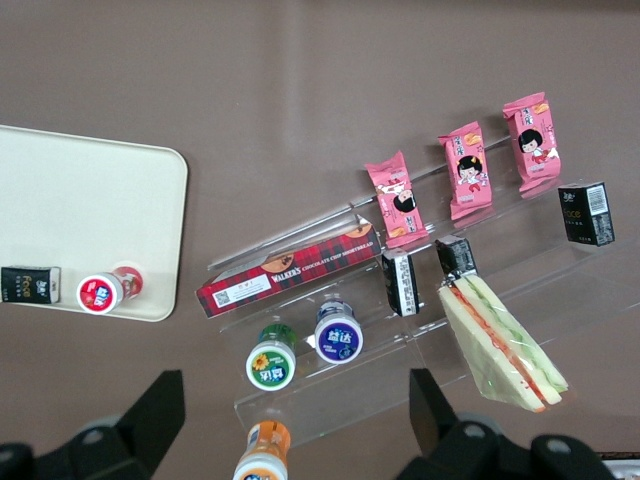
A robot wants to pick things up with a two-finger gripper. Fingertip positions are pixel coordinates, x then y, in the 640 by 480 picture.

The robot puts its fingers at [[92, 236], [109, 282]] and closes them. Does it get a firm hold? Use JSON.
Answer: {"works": false, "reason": "finger_hits_object"}

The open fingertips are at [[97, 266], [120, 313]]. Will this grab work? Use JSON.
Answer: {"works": true}

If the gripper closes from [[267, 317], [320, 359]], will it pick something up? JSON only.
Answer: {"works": false, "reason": "slips"}

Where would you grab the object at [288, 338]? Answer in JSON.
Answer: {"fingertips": [[243, 348], [303, 366]]}

